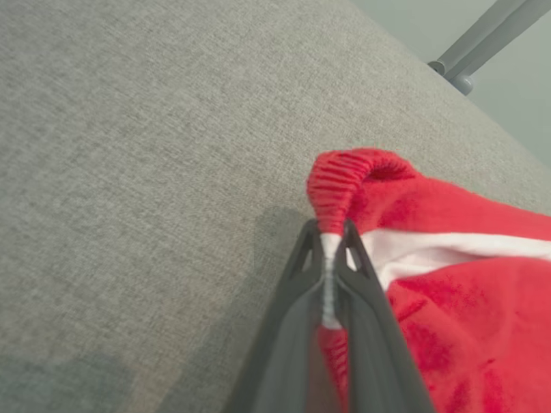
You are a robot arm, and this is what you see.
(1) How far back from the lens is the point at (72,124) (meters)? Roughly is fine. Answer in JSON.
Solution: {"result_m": 0.13}
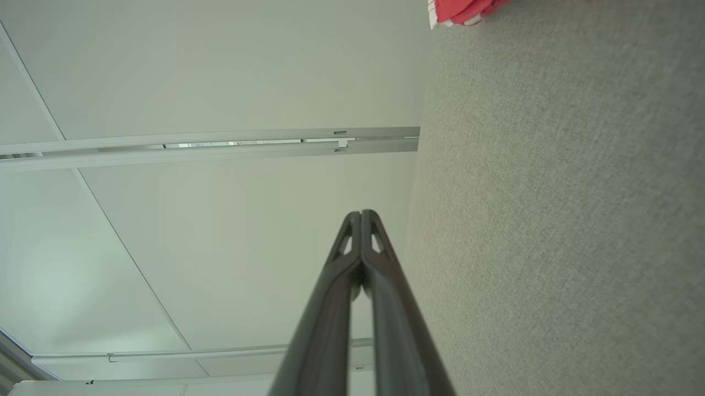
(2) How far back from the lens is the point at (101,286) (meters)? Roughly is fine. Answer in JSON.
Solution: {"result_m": 0.85}
